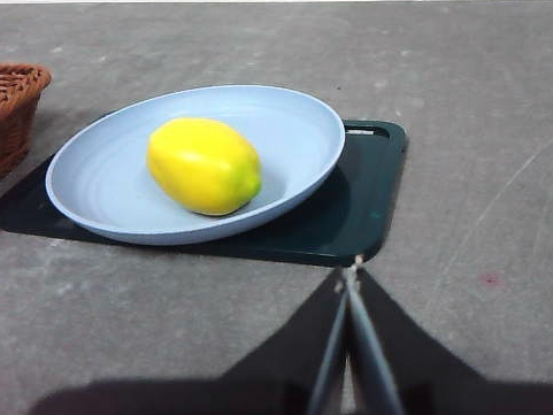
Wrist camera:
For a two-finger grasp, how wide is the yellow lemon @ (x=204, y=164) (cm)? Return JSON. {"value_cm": 7.3}
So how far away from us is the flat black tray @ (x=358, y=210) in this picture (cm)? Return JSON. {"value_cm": 33.3}
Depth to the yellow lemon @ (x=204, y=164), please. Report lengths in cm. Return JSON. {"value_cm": 30.6}
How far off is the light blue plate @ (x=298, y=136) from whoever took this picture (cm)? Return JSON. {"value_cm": 39.7}
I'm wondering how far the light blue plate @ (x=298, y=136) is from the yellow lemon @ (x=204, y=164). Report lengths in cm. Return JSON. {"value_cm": 10.4}
